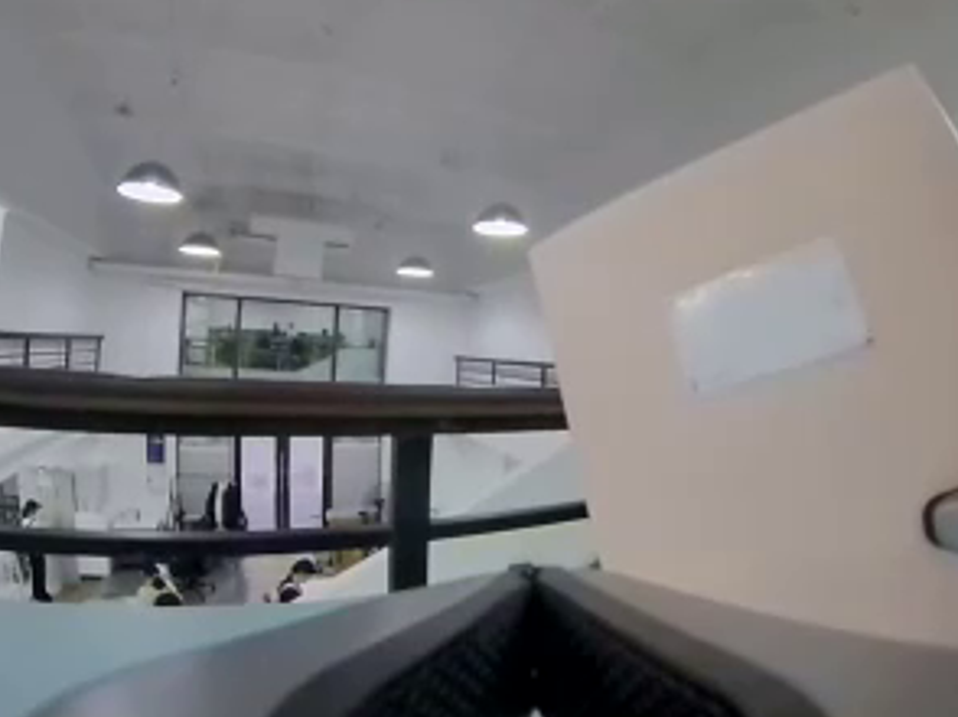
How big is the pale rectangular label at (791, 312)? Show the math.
Actual size ~ 9.2 cm
Opposite edges: (679, 354), (854, 290)
Size in pixels = sqrt((854 - 679)**2 + (354 - 290)**2) = 186 px
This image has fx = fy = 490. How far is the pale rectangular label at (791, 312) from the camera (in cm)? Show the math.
Distance from the camera = focal length * actual size / size in pixels = 490 * 9.2 / 186 = 24.2 cm
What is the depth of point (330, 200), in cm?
557.3
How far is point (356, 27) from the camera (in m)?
3.132
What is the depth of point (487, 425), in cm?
76.4
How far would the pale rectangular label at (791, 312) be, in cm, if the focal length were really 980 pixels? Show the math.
Distance from the camera = focal length * actual size / size in pixels = 980 * 9.2 / 186 = 48.5 cm
